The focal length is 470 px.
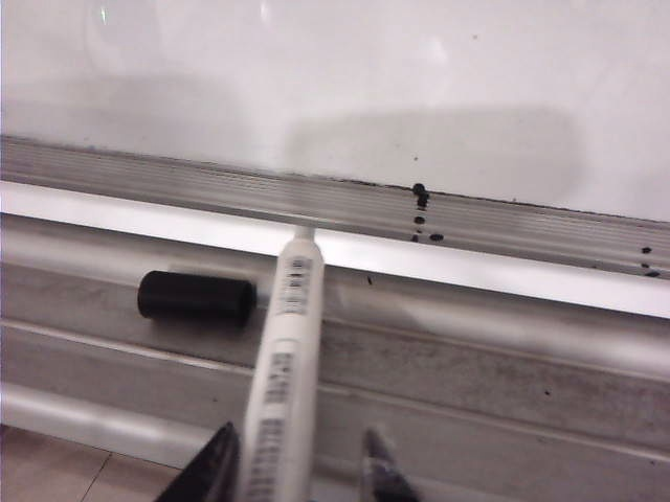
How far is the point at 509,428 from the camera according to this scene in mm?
125

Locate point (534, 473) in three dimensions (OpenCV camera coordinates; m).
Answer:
(0.047, 0.054, 0.116)

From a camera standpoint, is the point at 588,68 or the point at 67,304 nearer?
the point at 588,68

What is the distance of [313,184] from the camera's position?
0.473ft

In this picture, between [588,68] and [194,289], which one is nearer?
[588,68]

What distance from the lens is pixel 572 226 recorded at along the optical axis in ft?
0.436

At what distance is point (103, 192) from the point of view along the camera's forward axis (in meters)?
0.161

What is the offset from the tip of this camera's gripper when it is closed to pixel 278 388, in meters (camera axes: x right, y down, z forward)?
(-0.004, -0.007, 0.006)

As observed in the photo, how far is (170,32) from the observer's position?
0.407 feet

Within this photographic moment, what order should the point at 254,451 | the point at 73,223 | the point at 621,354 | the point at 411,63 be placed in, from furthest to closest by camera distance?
the point at 73,223 → the point at 621,354 → the point at 411,63 → the point at 254,451

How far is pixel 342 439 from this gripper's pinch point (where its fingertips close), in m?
0.030

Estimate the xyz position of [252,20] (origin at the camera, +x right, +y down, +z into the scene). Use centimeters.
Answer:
(-2.2, -5.6, 11.7)

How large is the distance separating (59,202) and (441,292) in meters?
0.135

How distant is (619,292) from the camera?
0.453 feet

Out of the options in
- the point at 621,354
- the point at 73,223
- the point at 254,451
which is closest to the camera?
the point at 254,451

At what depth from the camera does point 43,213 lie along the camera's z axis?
0.568ft

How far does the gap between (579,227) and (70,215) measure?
0.547 ft

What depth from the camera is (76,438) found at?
12.1 centimetres

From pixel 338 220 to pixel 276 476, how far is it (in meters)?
0.078

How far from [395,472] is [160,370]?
82 millimetres

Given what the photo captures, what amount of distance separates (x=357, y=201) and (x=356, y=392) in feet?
0.181

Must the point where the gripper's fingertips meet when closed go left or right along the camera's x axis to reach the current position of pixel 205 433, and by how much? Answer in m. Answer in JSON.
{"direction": "left", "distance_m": 0.026}

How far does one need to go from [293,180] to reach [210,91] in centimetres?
3.4

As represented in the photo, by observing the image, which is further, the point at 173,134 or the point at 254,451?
the point at 173,134

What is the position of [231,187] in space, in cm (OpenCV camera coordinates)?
(-3.4, -1.9, 14.9)

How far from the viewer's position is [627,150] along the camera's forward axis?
117 mm
